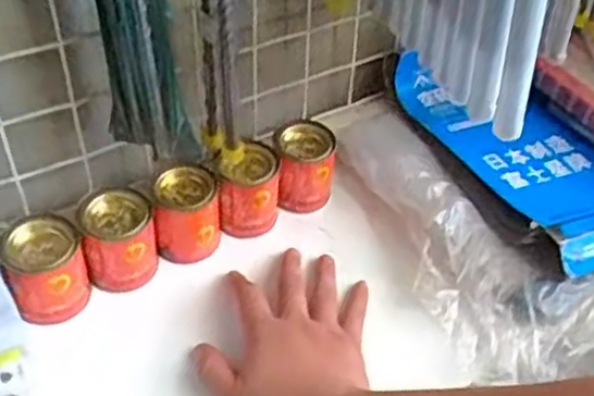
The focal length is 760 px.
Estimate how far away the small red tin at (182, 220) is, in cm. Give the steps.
Opposite edges: (185, 164), (185, 264)
Real size ≈ 8.4 cm
Size in the image = 264 − 164 = 100 px
Depth = focal length × real size ÷ size in the image = 760 × 8.4 ÷ 100 = 63.8 cm
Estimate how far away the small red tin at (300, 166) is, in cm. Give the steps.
Opposite edges: (304, 119), (304, 213)
Real size ≈ 8.5 cm
Size in the image = 213 − 119 = 94 px
Depth = focal length × real size ÷ size in the image = 760 × 8.5 ÷ 94 = 68.7 cm
